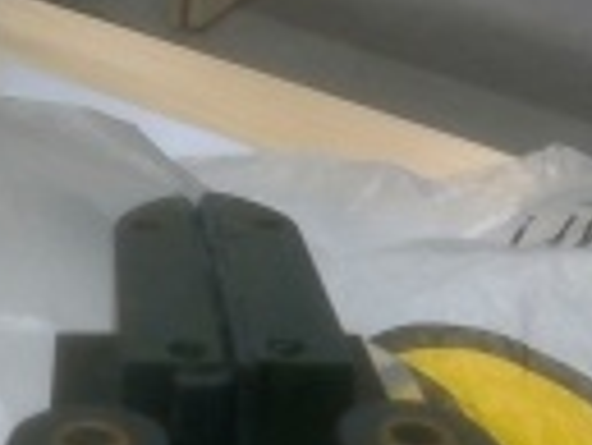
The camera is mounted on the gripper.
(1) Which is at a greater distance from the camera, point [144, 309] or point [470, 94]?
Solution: Probably point [470, 94].
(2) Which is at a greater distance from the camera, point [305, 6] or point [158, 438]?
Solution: Probably point [305, 6].
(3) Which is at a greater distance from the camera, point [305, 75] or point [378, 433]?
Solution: Probably point [305, 75].
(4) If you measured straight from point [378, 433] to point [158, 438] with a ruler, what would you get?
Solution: I'd say 0.015 meters.
